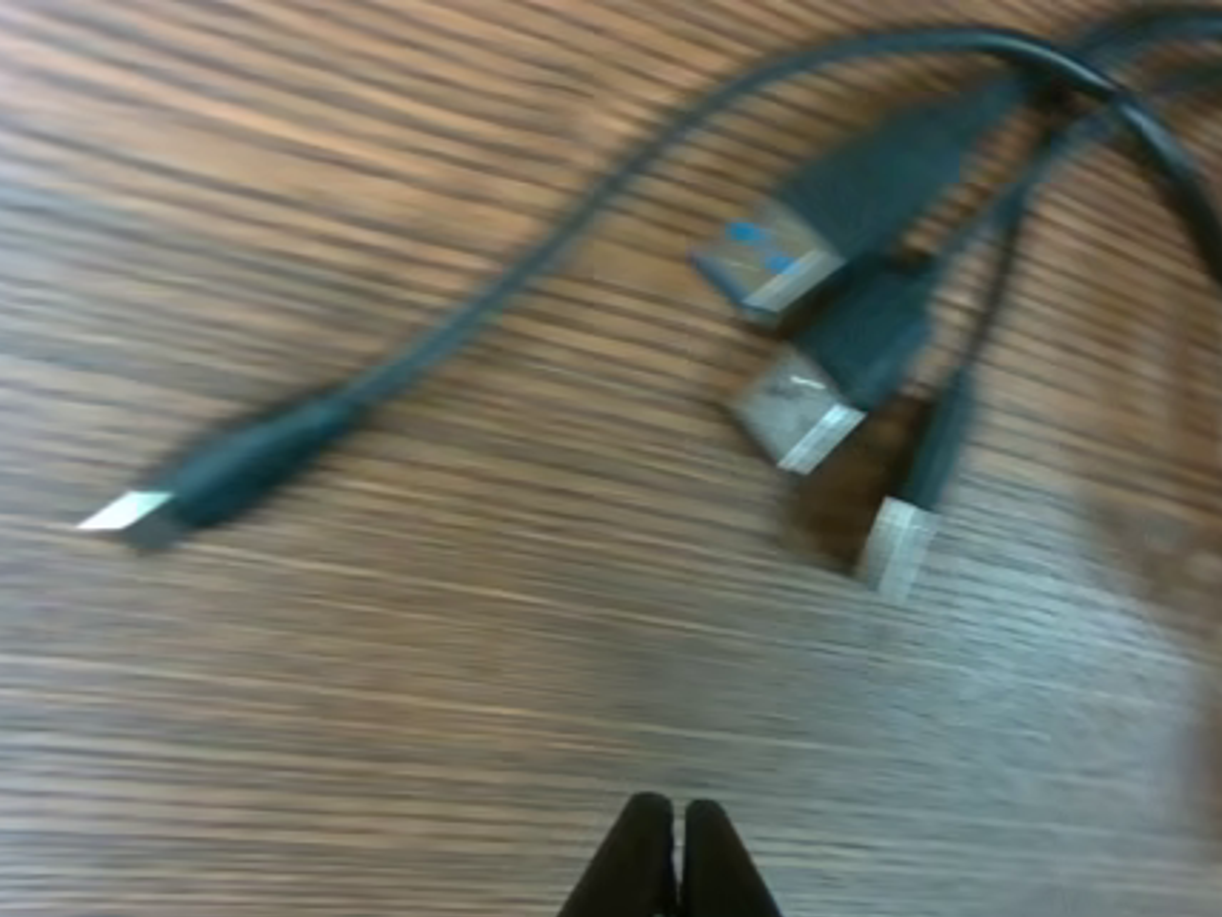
What distance is the smaller plug near (249, 458) from the camera at?
Answer: Approx. 9.9 centimetres
Set the gripper width for the black plug near (840, 372): how wide is it?
Answer: Approx. 1.4 centimetres
Tell me how long the smaller plug near (249, 458) is, end to end.
Answer: Approx. 2.9 centimetres
wondering how long the black plug near (840, 372) is
Answer: Approx. 3.4 centimetres
